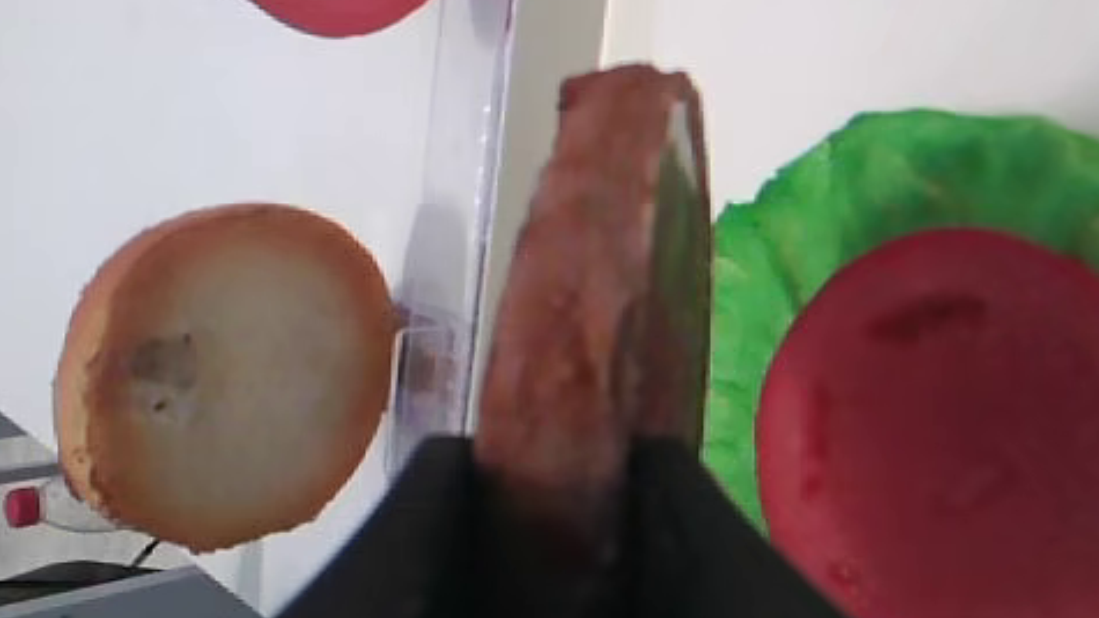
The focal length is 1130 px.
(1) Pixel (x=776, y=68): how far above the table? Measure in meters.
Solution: Pixel (x=776, y=68) is 0.000 m above the table.
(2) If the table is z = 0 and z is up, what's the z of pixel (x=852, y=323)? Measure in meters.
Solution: Measured up from the table, pixel (x=852, y=323) is at 0.033 m.
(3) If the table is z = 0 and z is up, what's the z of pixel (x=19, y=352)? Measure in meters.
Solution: Pixel (x=19, y=352) is 0.000 m above the table.
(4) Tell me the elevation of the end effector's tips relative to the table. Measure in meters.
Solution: To bring its tips level with the table, the hand must descend 0.126 m.
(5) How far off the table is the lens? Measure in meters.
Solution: The camera is 0.212 m above the table.
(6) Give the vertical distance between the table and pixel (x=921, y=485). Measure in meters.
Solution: Pixel (x=921, y=485) is 0.032 m above the table.
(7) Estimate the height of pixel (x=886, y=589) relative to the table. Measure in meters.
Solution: Relative to the table, the height of pixel (x=886, y=589) is 0.032 m.
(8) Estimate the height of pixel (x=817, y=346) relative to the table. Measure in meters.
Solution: Relative to the table, the height of pixel (x=817, y=346) is 0.033 m.
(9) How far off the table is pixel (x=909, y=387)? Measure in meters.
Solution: Pixel (x=909, y=387) is 0.032 m above the table.
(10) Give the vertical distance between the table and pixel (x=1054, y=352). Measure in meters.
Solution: Measured up from the table, pixel (x=1054, y=352) is at 0.034 m.
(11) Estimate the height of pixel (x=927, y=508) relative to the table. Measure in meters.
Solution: Measured up from the table, pixel (x=927, y=508) is at 0.032 m.
